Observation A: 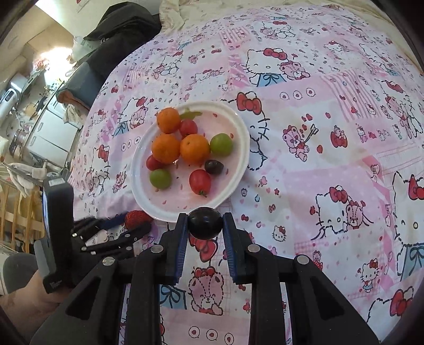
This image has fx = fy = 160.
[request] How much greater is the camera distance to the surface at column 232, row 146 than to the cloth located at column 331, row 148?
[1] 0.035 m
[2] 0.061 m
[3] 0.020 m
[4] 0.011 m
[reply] 2
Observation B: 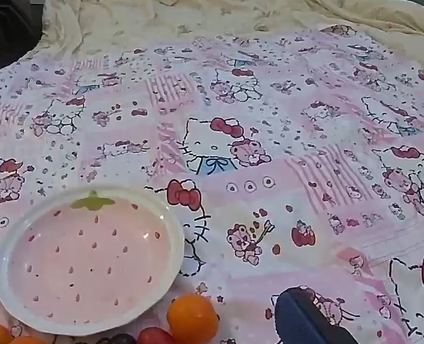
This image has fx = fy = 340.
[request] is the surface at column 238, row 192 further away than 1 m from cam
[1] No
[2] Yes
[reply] 1
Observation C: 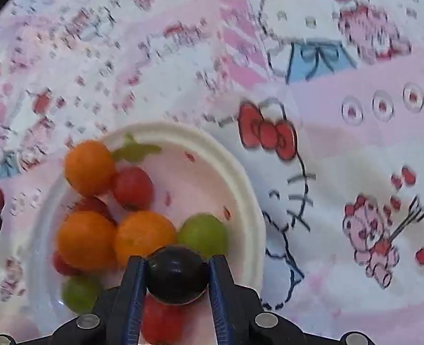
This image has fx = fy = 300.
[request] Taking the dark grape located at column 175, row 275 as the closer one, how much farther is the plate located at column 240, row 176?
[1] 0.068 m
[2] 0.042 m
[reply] 1
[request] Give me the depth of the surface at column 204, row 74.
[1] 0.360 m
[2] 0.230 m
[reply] 2
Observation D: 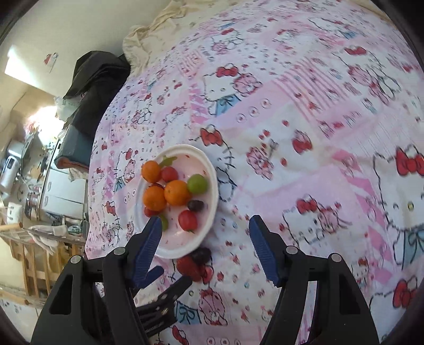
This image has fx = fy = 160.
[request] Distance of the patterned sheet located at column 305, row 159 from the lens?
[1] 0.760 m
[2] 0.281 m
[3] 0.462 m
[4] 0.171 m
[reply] 4
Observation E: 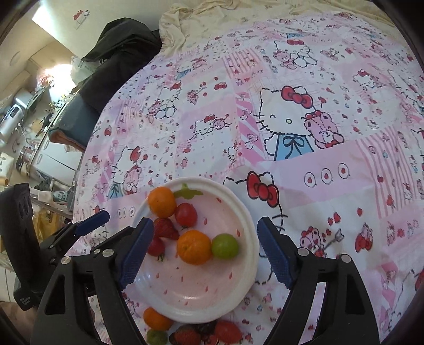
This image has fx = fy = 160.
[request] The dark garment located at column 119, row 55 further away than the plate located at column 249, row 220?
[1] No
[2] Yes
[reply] 2
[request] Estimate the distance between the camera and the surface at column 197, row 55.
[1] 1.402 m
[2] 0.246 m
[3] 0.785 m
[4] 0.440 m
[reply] 4
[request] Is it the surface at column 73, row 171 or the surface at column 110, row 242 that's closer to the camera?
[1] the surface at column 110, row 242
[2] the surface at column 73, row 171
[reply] 1
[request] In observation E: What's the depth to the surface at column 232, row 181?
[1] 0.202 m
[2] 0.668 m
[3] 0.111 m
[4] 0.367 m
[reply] 1
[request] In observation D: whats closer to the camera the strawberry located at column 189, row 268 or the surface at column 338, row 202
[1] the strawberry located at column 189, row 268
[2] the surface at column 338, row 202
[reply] 2
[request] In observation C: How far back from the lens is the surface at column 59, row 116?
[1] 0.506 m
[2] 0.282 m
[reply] 2
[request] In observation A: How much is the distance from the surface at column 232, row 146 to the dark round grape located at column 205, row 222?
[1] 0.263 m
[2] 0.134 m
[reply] 2
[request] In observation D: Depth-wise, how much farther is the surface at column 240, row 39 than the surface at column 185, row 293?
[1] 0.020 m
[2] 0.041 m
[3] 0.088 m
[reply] 3
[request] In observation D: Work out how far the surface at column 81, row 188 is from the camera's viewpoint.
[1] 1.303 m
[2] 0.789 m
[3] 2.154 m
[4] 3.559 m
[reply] 3
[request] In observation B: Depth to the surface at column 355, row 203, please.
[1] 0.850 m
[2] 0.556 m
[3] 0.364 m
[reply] 3
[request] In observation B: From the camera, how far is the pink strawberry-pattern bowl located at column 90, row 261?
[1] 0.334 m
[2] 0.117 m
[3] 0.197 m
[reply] 1
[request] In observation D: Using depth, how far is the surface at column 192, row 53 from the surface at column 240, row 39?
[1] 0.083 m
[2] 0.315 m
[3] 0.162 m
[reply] 3
